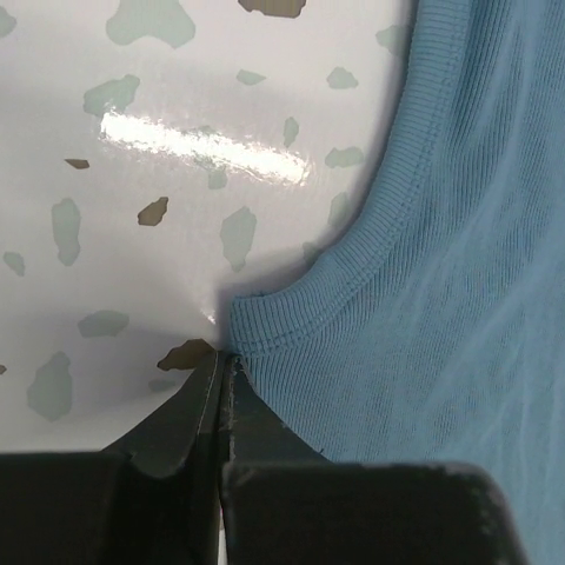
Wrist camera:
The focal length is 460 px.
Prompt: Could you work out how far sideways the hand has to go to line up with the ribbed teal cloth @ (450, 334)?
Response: Estimate: 90 mm right.

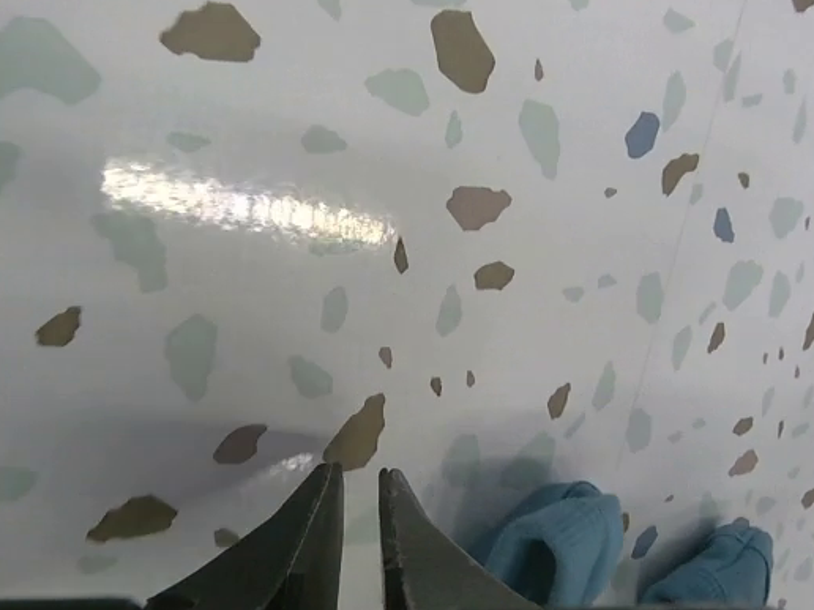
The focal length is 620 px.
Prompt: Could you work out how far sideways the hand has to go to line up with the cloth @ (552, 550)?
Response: Estimate: 49 mm right.

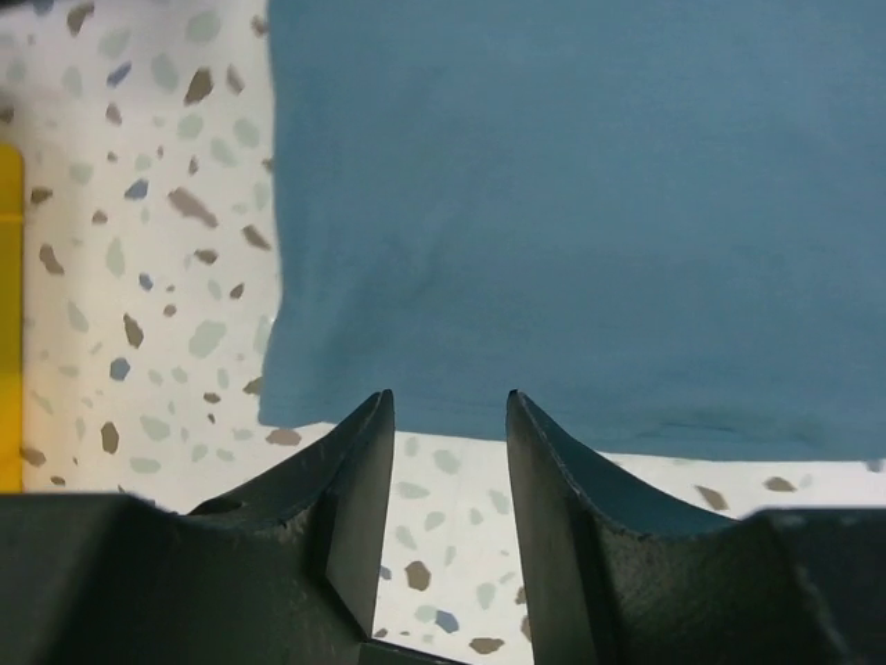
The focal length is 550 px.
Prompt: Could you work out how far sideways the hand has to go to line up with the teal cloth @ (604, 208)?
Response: Estimate: 70 mm right.

